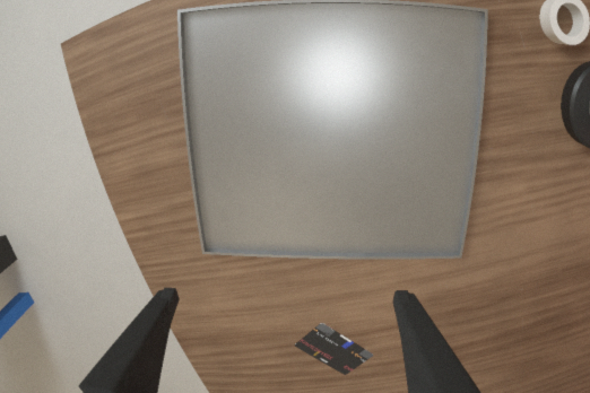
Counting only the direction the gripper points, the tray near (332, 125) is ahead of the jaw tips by 21.2 centimetres.
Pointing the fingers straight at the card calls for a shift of 3.5 centimetres right and 28.1 centimetres down.
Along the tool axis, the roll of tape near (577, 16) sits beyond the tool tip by 20.7 centimetres.
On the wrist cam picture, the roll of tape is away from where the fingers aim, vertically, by 11.3 centimetres up.
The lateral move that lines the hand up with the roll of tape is 26.1 centimetres right.
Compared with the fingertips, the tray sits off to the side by 3.0 centimetres right.
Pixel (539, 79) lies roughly 31.2 centimetres from the fingertips.
